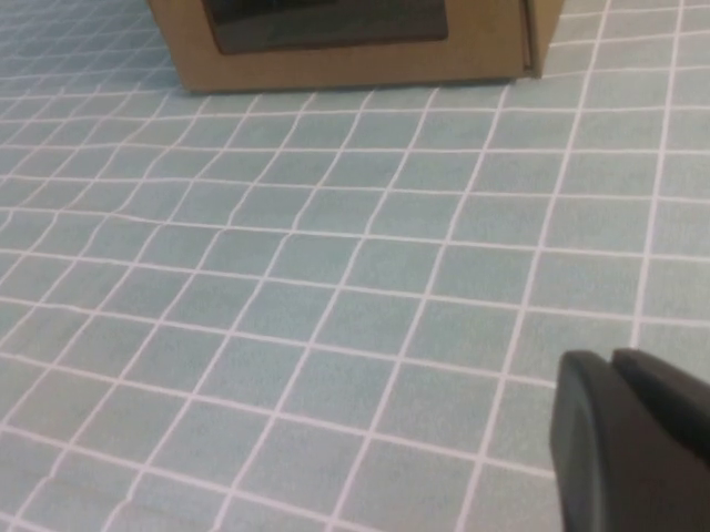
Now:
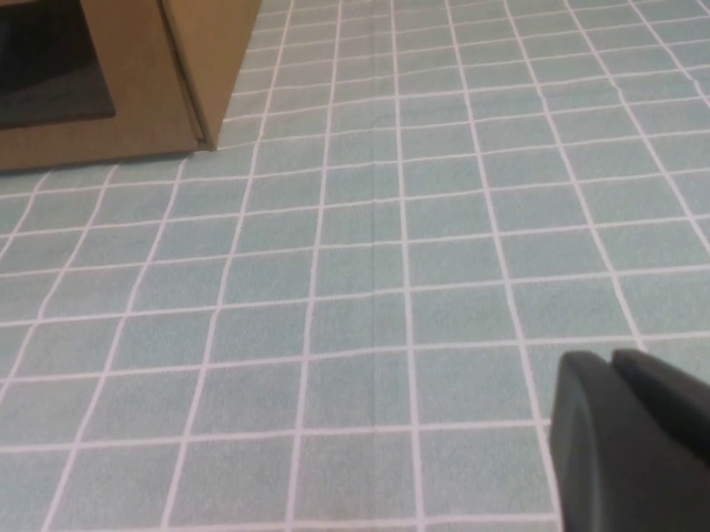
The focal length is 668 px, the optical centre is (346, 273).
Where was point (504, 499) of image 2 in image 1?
out of view
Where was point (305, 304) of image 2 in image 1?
[639, 260]
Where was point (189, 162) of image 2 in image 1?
[511, 89]
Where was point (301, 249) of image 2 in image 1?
[636, 198]
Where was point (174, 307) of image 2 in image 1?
[493, 242]
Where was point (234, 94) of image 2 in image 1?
[563, 16]
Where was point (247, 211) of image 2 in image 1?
[574, 148]
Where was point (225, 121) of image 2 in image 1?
[552, 46]
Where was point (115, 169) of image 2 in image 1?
[436, 92]
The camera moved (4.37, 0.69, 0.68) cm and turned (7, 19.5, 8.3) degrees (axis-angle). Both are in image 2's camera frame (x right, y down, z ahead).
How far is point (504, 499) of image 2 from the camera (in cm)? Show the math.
In image 1: out of view, so can't triangulate
Depth ≈ 23.9 cm
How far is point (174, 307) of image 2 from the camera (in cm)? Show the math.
In image 1: (493, 242)
Lens distortion: small
With the camera's turn undone = (493, 242) rotated by (-7, -19.5, -8.3) degrees = (263, 320)
Shift in x = 263 - 174 = 89 px
Pixels from centre = 263 - 346 = -83 px
Depth = (focal length * move right - pixels from centre * move ahead) / shift = (668 * 4.37 - (-83) * 0.68) / 89 = (2919.16 - (-56.44)) / 89 = 2975.6 / 89 = 33.4 cm
